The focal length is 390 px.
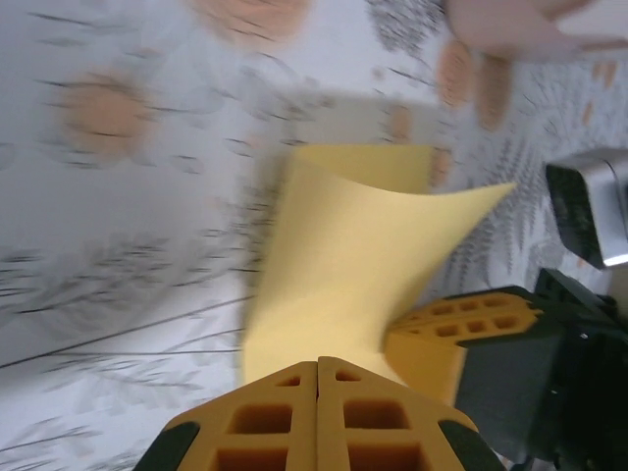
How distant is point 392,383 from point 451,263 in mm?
146

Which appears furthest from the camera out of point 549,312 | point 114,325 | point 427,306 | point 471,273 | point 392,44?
point 471,273

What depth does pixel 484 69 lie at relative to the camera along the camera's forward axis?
182 mm

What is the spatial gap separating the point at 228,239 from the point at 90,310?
0.038 metres

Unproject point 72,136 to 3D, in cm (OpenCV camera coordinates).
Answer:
(-4.9, -2.0, 7.8)

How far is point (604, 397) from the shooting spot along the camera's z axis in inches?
5.63

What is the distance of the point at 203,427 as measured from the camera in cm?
6.2

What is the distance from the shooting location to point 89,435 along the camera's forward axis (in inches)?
3.79

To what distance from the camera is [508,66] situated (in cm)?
19.7

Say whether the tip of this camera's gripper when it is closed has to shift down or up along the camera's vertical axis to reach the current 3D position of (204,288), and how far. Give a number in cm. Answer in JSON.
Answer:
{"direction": "up", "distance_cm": 2.0}

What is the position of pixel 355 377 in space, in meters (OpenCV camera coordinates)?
(0.010, 0.029, 0.080)

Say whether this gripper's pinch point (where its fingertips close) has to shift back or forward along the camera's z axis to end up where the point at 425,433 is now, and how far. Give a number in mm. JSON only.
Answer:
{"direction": "back", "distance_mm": 34}

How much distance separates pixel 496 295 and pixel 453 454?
0.472 feet

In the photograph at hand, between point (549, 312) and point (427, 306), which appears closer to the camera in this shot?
point (549, 312)

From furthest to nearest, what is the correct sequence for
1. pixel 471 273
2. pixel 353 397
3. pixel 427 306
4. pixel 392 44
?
pixel 471 273, pixel 427 306, pixel 392 44, pixel 353 397

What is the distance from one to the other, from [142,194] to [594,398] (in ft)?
0.567

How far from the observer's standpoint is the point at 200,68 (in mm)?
92

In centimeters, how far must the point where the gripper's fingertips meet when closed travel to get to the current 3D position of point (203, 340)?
3.8

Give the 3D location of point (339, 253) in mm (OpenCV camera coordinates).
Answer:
(10, 6, 134)

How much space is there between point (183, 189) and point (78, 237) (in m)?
0.026

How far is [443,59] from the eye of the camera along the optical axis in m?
0.157

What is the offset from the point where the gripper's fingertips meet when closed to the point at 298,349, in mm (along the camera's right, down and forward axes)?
(-6, 7, 48)

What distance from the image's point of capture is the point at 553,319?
15.2 cm

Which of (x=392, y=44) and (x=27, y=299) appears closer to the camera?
(x=27, y=299)

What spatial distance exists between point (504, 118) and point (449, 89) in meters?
0.063

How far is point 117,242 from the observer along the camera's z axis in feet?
0.293

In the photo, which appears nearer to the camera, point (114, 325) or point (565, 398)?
point (114, 325)
